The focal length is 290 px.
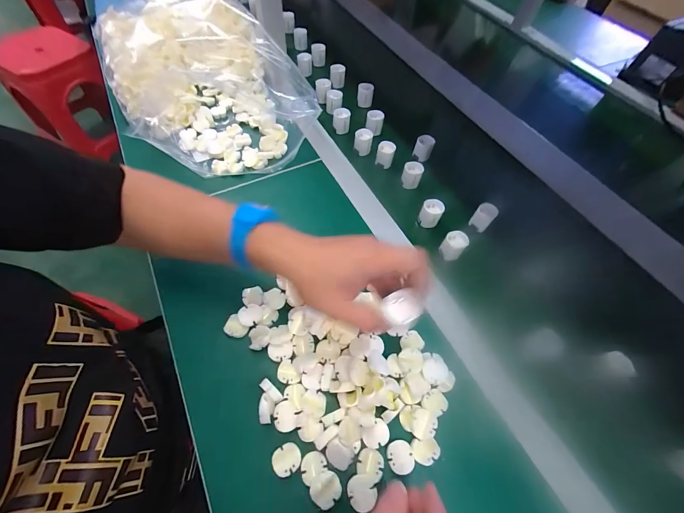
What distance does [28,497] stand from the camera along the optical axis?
205 millimetres

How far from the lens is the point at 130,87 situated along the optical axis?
50.1 centimetres

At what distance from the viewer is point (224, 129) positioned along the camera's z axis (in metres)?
0.525

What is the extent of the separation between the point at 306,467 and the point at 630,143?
42.00 inches

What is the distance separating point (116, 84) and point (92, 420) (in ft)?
1.770

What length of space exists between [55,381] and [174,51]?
1.908 feet

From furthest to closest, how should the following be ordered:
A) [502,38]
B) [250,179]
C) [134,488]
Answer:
[502,38]
[250,179]
[134,488]

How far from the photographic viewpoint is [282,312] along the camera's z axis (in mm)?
362

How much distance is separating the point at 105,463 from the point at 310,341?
0.195 meters

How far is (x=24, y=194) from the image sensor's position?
0.257 meters

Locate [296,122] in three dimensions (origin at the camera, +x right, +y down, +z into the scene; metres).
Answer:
(-0.081, -0.237, 0.510)

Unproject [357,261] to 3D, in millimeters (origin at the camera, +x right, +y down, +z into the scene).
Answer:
(13, 4, 239)

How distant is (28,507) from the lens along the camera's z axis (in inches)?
7.98

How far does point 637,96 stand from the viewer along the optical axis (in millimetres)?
686

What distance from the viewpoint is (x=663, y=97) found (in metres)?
0.659

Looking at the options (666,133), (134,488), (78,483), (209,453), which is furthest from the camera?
(666,133)

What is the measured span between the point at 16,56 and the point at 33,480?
5.131 ft

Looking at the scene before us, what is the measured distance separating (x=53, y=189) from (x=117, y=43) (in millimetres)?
424

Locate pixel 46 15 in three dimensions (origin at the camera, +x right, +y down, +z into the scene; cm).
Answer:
(-167.8, -136.5, 164.5)

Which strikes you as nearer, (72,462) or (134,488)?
(72,462)

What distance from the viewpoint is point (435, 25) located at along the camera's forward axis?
4.104 feet

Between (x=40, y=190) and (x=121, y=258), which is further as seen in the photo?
(x=121, y=258)

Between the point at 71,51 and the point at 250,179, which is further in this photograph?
the point at 71,51
